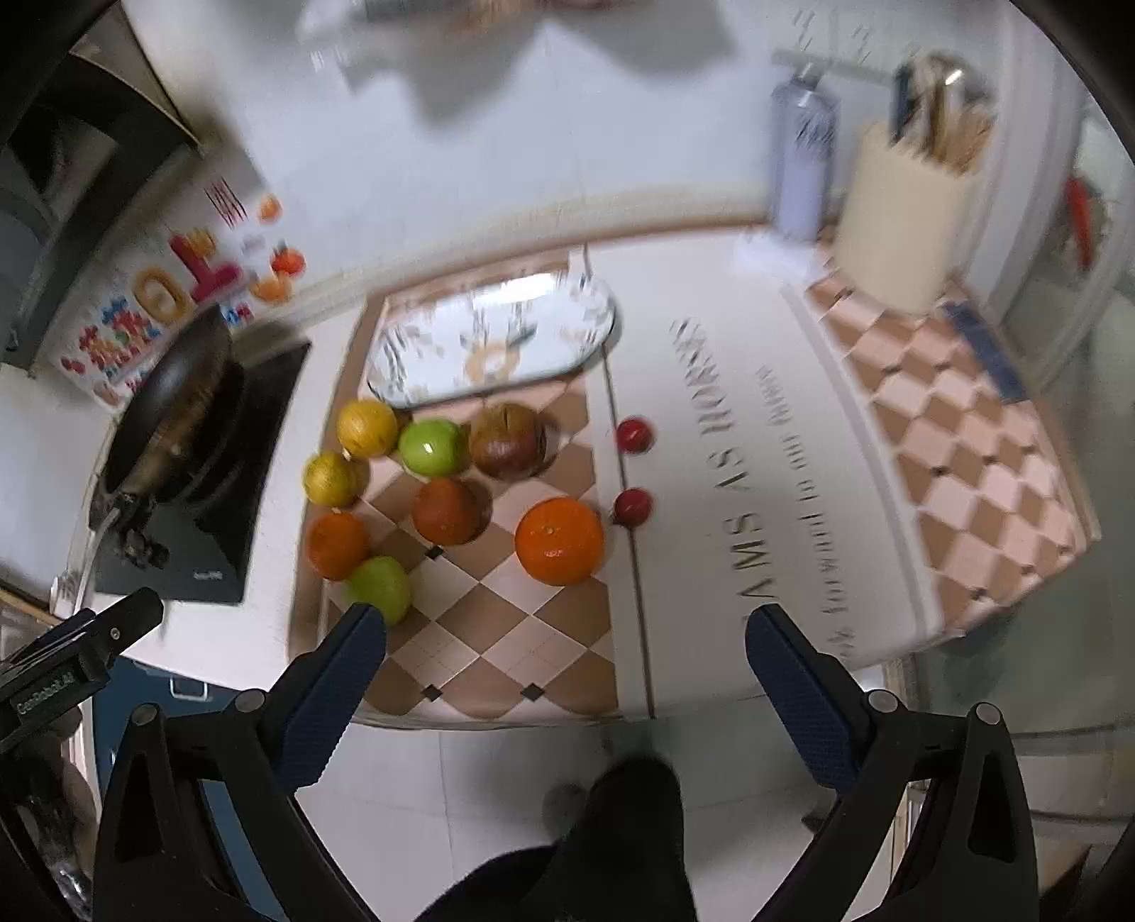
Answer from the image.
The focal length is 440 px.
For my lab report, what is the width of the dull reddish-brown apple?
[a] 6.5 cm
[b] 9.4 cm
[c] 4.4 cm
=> a
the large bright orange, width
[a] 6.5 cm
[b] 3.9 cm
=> a
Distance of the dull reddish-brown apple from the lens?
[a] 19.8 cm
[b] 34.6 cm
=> b
